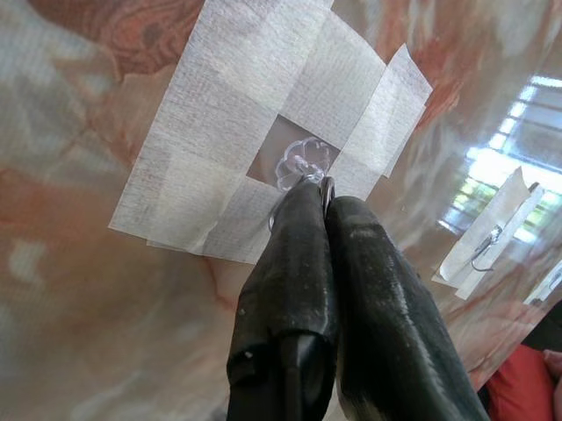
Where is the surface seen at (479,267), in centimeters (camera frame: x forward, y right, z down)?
(28.4, 16.1, 4.7)

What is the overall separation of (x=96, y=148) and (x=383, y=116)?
10.3cm

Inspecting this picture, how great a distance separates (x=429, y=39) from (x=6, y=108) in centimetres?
13.5

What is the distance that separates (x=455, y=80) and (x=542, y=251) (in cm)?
31.2

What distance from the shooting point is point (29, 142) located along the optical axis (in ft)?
0.274

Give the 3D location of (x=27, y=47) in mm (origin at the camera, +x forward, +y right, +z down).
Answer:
(75, -54, -35)

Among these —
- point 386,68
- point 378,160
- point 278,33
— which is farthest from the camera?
point 378,160

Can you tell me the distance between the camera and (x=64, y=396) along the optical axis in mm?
127

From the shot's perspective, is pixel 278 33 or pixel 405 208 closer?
pixel 278 33

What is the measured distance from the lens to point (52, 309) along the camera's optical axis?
0.107 m

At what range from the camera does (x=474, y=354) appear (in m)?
0.455

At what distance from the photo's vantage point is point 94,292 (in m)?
0.112

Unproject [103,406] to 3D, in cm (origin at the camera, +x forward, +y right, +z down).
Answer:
(14.0, -7.1, 7.8)

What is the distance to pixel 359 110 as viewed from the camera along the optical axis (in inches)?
5.15

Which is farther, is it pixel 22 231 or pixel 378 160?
pixel 378 160

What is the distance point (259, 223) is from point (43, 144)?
2.86 inches

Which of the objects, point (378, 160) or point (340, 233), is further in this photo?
point (378, 160)

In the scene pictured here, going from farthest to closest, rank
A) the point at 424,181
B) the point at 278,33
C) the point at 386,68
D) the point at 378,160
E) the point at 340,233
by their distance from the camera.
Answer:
the point at 424,181, the point at 378,160, the point at 386,68, the point at 278,33, the point at 340,233

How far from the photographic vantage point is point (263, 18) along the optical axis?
9.6cm

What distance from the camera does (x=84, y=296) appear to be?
0.111 m

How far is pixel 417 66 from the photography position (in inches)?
5.35

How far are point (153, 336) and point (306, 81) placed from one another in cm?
10.9

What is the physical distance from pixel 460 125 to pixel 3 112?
177 millimetres
